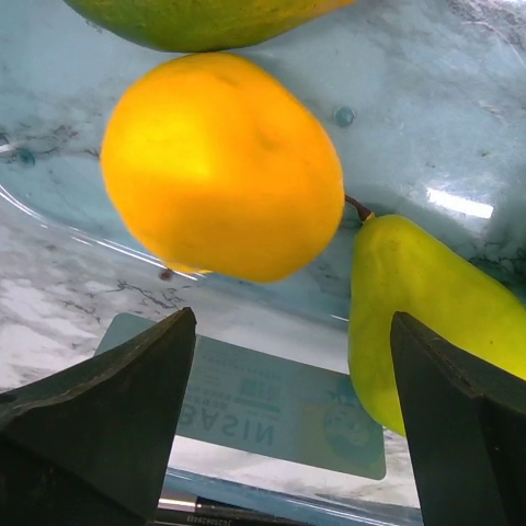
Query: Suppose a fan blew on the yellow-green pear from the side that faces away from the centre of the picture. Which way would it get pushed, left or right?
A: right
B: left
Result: B
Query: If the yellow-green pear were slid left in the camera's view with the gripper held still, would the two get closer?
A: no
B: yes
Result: B
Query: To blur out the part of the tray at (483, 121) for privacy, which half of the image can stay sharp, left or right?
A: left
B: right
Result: A
